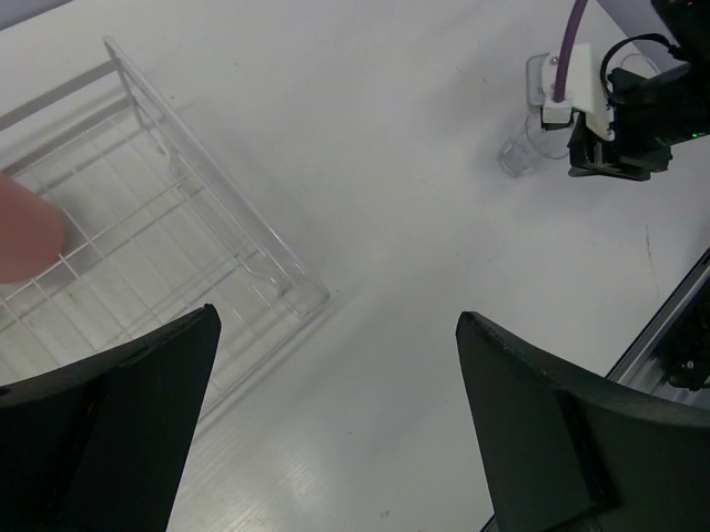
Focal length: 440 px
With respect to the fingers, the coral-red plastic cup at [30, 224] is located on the left.
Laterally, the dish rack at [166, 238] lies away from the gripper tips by 0.181 m left.
